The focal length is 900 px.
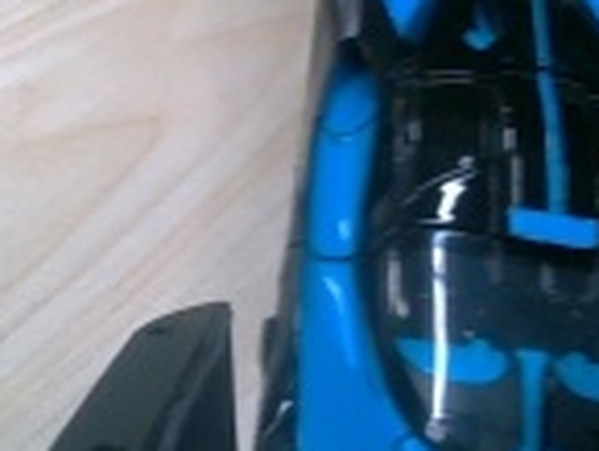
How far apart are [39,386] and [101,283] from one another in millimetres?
20

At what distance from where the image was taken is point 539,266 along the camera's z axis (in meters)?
0.111

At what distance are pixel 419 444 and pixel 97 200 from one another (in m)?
0.074

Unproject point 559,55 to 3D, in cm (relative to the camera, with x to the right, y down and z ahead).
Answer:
(3.5, -2.3, 12.1)

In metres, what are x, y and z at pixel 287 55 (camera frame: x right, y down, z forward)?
(-0.002, -0.032, 0.179)

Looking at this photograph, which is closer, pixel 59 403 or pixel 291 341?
pixel 291 341

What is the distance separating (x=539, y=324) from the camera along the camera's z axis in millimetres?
109

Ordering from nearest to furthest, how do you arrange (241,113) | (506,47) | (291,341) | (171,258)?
(291,341) → (506,47) → (171,258) → (241,113)

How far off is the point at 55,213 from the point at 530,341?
8.1cm

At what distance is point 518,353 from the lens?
108mm

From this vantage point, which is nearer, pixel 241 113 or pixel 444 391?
pixel 444 391

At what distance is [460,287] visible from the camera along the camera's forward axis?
111 mm

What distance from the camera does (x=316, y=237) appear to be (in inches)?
3.99

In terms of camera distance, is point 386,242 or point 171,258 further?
point 171,258

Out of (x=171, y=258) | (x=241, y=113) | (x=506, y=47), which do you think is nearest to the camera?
(x=506, y=47)

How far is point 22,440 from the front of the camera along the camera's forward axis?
12.4cm

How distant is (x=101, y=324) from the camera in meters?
0.137

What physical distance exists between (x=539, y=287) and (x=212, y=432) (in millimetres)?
48

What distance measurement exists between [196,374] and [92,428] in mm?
12

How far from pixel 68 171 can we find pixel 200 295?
0.033m

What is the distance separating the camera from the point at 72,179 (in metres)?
0.154

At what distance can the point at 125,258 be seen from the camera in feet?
0.475

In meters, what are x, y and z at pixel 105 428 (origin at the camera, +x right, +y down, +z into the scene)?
(-0.016, 0.017, 0.074)
